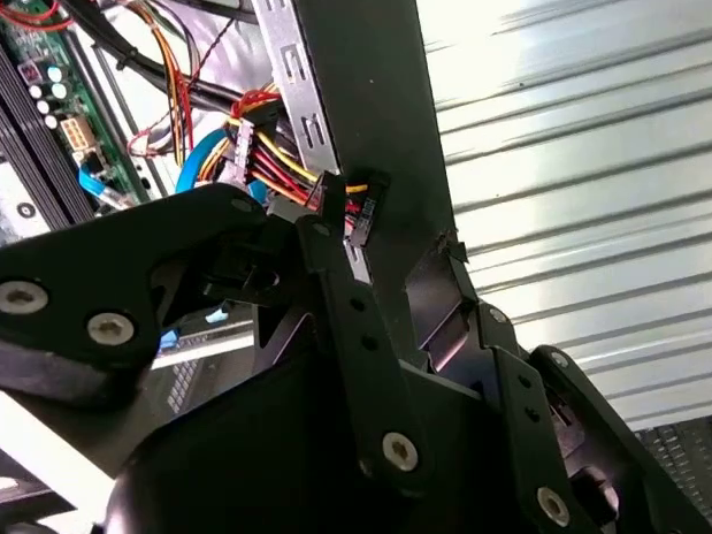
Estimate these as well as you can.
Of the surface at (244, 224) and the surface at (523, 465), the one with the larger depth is the surface at (244, 224).
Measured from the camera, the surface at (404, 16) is 5.4 inches away.
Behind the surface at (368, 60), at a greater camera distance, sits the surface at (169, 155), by 6.8 inches.
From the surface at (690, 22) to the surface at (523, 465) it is 13.8 inches.
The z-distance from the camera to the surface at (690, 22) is 11.7 inches.
